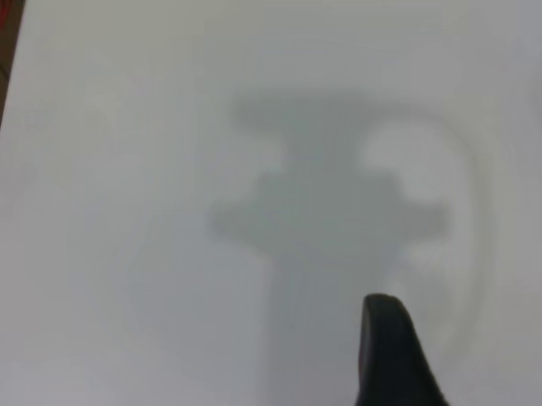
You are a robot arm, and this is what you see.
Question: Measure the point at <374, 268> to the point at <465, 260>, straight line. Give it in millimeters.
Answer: Roughly 61 millimeters.

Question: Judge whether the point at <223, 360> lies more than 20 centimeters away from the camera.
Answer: Yes.

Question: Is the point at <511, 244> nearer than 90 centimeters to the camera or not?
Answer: Yes.

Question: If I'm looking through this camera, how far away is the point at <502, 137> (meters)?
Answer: Roughly 0.388 meters.

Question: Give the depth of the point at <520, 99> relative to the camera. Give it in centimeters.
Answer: Roughly 38.6 centimeters.

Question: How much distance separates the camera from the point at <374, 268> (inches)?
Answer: Roughly 15.8 inches.

